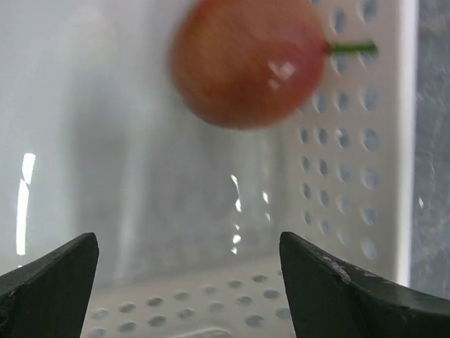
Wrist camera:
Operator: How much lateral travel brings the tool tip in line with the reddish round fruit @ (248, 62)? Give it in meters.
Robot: 0.023 to the right
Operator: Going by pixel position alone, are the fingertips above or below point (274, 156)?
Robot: below
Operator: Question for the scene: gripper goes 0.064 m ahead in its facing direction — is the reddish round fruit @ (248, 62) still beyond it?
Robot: no
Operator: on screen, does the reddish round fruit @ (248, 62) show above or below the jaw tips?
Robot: above
